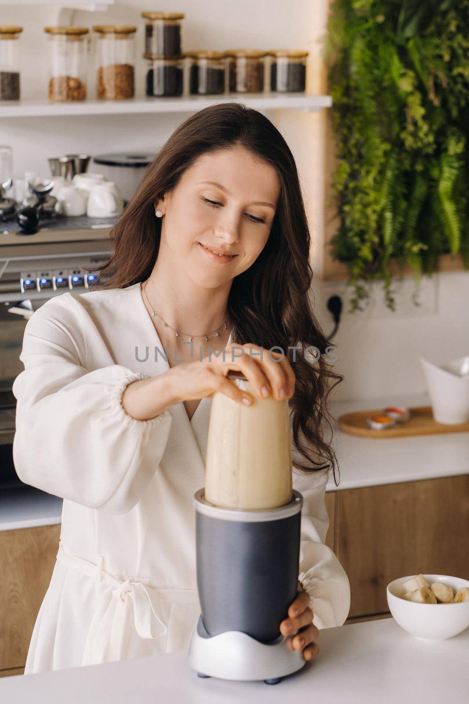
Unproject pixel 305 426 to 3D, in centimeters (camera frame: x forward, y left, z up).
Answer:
(144, -12, -13)

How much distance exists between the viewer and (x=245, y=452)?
2.99 feet

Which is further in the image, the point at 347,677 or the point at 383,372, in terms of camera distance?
the point at 383,372

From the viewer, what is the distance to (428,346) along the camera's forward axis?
294 centimetres

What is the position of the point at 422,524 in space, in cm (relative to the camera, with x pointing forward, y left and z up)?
(237, -53, -48)

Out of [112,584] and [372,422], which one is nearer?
[112,584]

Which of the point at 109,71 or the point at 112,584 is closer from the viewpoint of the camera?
the point at 112,584

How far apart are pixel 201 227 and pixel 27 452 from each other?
1.41 ft

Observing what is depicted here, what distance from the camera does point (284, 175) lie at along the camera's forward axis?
1.33 metres

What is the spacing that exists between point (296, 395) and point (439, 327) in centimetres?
163

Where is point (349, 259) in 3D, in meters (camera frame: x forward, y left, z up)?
(2.73, -0.37, 0.30)

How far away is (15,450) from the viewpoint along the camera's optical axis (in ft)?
3.67

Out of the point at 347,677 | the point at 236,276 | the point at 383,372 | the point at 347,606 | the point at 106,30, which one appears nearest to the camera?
the point at 347,677

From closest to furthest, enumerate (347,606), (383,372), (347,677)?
(347,677) < (347,606) < (383,372)

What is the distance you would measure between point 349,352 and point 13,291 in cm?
118

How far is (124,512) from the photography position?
110 centimetres

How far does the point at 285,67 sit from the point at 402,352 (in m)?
1.04

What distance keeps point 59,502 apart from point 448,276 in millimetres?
1524

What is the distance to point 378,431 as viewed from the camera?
8.40ft

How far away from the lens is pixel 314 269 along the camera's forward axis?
271 cm

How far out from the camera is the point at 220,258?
130 centimetres

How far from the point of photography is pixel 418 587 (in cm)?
111

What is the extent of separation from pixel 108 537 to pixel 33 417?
0.32m
